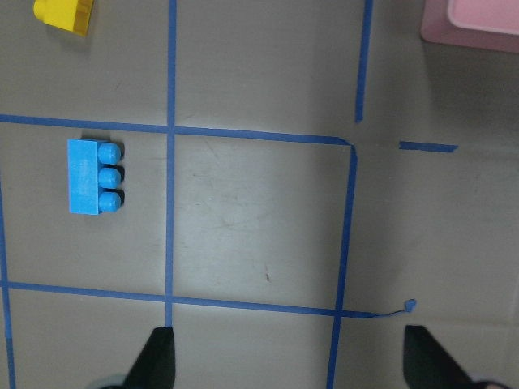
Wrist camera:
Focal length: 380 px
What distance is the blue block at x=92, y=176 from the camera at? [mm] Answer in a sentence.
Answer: In camera coordinates, the blue block at x=92, y=176 has a depth of 475 millimeters.
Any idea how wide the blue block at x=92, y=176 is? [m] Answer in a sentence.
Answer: The width of the blue block at x=92, y=176 is 0.063 meters.
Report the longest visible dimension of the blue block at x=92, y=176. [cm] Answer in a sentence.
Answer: From one end to the other, the blue block at x=92, y=176 is roughly 9.4 centimeters.
